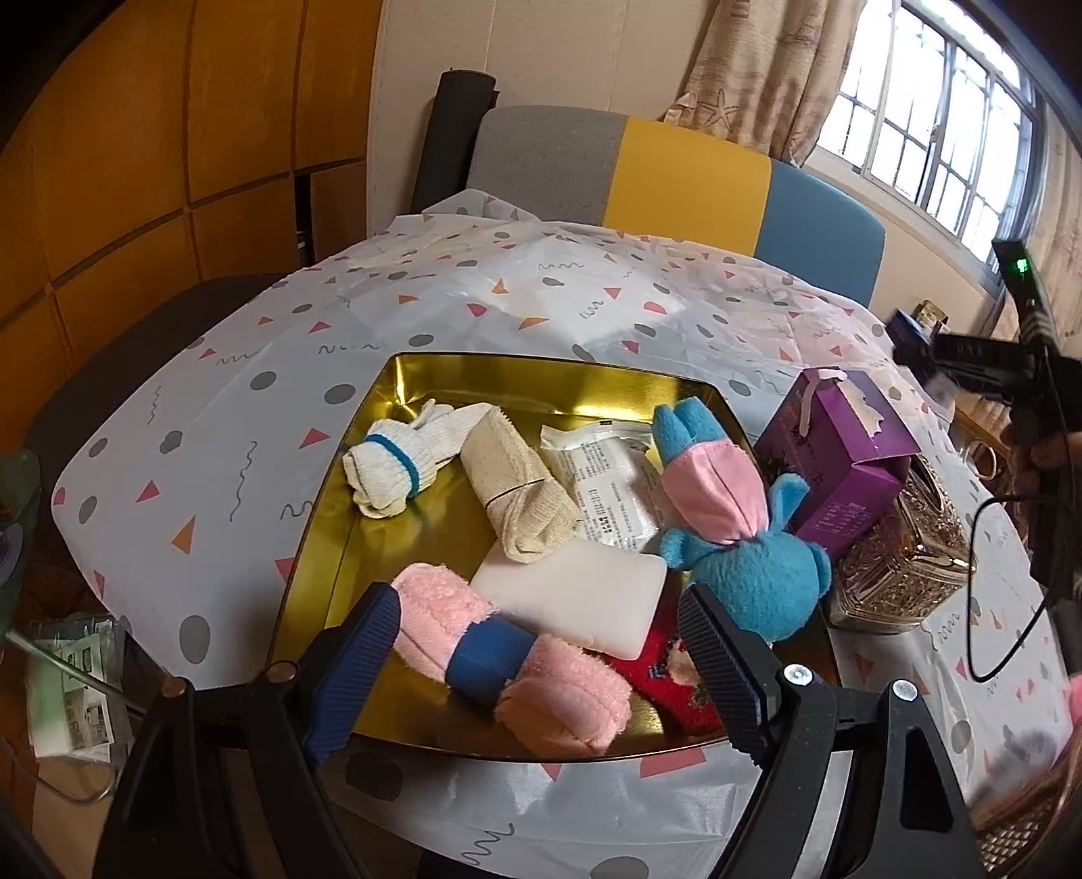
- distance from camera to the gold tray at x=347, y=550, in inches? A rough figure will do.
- 9 in
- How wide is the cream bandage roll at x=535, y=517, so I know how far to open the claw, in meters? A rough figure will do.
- 0.04 m
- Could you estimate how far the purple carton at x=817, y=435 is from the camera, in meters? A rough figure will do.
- 0.22 m
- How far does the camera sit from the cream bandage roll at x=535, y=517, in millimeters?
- 213 mm
